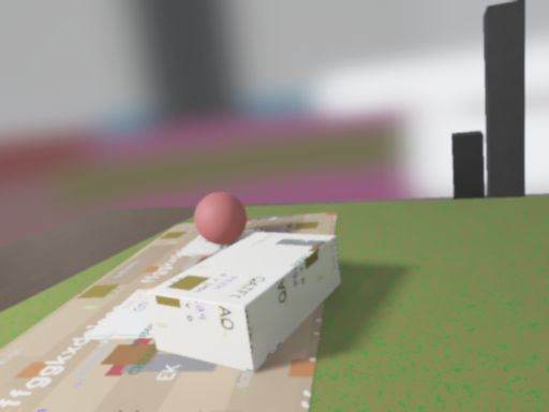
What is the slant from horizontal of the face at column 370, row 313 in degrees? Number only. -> 0
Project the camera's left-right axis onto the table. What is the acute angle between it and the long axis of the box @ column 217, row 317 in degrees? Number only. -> 60
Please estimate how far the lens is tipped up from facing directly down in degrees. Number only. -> 78
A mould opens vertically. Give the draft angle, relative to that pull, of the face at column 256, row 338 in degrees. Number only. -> 0
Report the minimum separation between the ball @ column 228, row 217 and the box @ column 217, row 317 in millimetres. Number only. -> 105
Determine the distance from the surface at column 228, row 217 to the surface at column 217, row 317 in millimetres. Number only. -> 257
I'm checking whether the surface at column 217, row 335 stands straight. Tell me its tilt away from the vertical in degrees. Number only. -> 0
